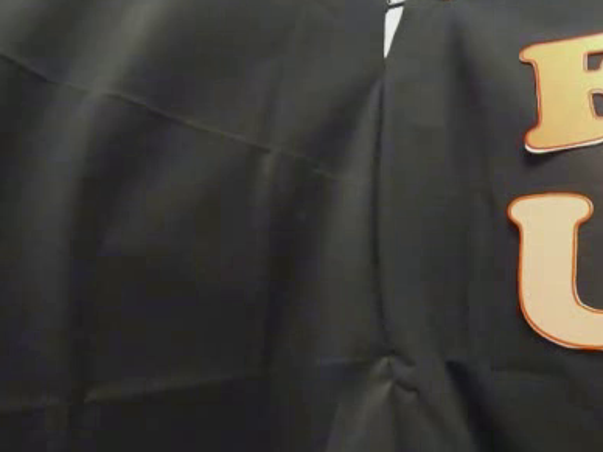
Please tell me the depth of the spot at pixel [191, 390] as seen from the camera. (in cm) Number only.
62.4
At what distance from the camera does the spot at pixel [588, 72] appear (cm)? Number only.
81.1
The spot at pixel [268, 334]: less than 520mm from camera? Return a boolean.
False
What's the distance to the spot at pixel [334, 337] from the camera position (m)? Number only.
0.846
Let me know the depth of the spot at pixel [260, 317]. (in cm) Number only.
73.4
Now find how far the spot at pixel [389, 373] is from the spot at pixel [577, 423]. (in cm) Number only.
37.0
